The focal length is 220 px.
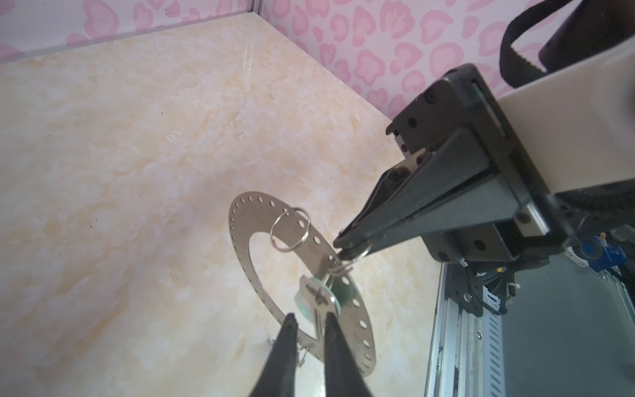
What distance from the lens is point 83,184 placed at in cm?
26.8

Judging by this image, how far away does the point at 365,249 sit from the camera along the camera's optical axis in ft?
0.345

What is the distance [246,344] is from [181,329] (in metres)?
0.070

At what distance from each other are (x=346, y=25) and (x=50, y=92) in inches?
24.41

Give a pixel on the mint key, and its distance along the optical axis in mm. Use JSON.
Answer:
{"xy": [302, 309], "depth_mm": 132}

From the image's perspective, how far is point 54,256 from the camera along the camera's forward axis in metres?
0.226

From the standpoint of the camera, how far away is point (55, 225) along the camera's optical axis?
23.9 cm

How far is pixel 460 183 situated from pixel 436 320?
1.122 ft

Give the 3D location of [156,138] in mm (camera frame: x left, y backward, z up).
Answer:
(230, -332, 82)

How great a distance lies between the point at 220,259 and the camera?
11.13 inches

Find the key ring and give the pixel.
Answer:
(308, 228)

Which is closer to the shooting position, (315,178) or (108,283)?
(108,283)

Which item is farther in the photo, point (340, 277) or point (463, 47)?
point (463, 47)

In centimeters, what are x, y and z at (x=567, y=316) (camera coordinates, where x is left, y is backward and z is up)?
(-55.7, -48.0, -24.0)

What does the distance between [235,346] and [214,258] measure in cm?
9.7

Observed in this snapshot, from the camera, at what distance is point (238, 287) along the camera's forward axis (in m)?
0.275

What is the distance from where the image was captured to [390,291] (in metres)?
0.351

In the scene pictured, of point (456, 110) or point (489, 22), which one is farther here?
point (489, 22)

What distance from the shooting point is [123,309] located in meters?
0.226
